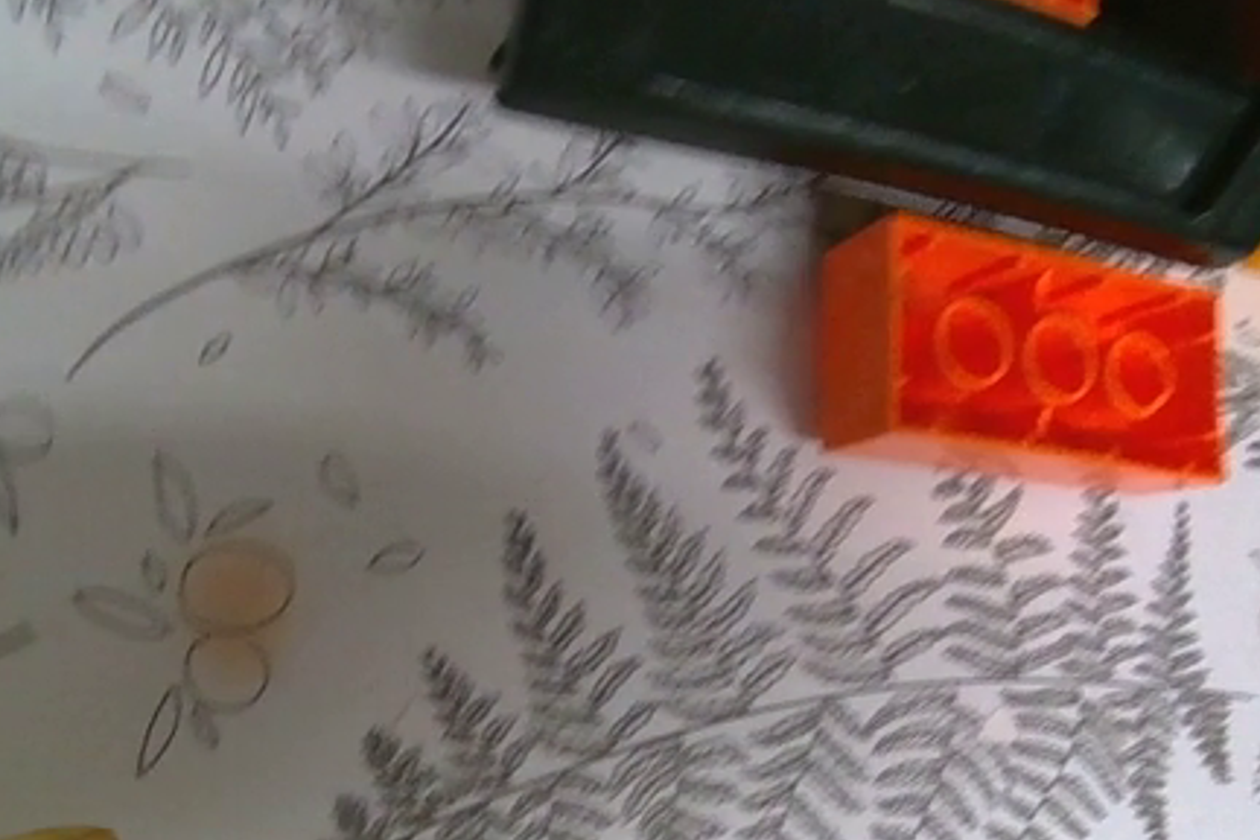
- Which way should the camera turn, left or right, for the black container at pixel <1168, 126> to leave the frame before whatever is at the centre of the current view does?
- left
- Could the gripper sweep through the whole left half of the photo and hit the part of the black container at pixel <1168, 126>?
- no
